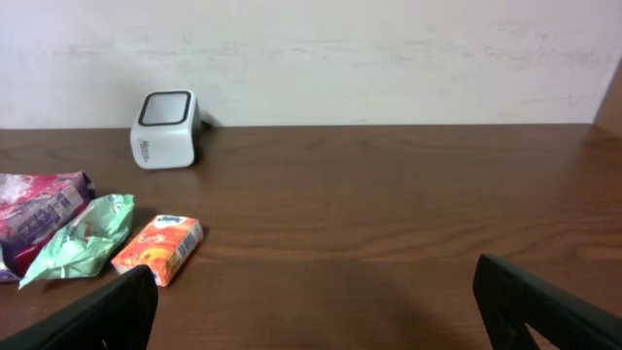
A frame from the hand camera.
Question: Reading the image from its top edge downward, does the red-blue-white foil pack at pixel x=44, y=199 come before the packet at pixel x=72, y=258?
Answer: yes

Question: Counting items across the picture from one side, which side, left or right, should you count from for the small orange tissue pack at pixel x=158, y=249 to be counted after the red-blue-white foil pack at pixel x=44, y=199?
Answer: left

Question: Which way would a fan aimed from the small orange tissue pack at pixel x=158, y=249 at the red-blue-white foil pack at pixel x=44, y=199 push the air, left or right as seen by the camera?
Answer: left

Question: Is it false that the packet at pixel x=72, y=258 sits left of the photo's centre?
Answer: no

